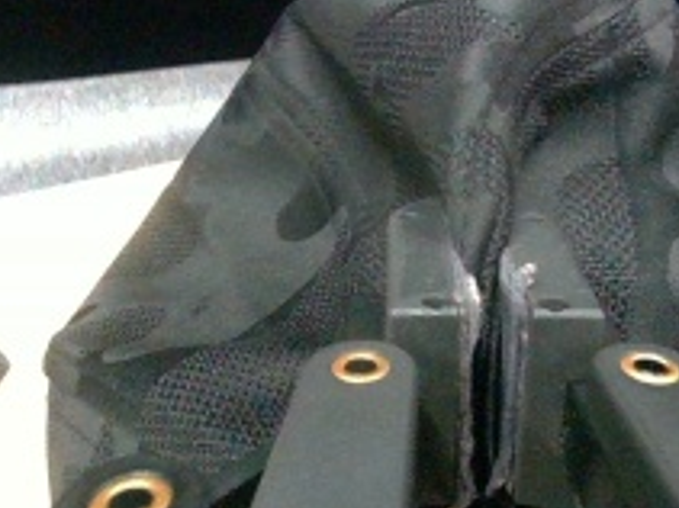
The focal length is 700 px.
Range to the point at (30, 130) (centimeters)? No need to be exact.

The depth is 130 cm.

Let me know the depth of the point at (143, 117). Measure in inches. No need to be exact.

The camera is 55 in from the point at (143, 117).

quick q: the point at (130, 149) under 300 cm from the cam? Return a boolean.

True

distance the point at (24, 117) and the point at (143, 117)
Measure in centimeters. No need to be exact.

I'd say 21 cm.

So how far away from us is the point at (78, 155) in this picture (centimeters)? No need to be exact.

About 128 cm.

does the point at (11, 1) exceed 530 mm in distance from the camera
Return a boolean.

True

